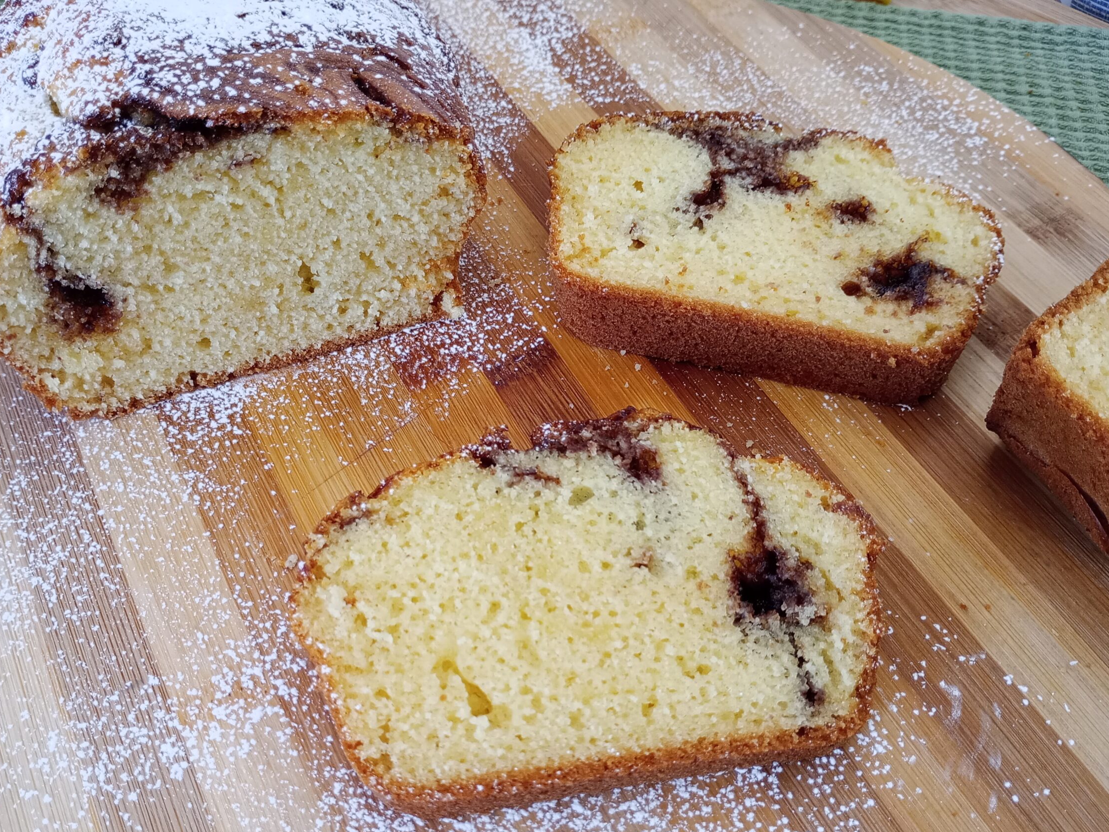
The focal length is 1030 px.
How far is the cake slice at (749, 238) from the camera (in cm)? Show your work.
Edges: (549, 174), (1003, 262)
Real size ≈ 11.1 cm
Size in pixels = sqrt((1003 - 549)^2 + (262 - 174)^2) = 462 px
Depth = focal length * real size / size in pixels = 1030 * 11.1 / 462 = 24.7 cm
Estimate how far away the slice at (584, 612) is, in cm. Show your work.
Edges: (302, 642), (881, 545)
Real size ≈ 11.4 cm
Size in pixels = sqrt((881 - 302)^2 + (642 - 545)^2) = 587 px
Depth = focal length * real size / size in pixels = 1030 * 11.4 / 587 = 20.0 cm
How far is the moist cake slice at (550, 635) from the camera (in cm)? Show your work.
Edges: (301, 643), (878, 549)
Real size ≈ 11.3 cm
Size in pixels = sqrt((878 - 301)^2 + (643 - 549)^2) = 585 px
Depth = focal length * real size / size in pixels = 1030 * 11.3 / 585 = 19.9 cm
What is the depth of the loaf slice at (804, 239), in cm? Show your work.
Edges: (550, 176), (1002, 265)
Real size ≈ 11.1 cm
Size in pixels = sqrt((1002 - 550)^2 + (265 - 176)^2) = 461 px
Depth = focal length * real size / size in pixels = 1030 * 11.1 / 461 = 24.8 cm
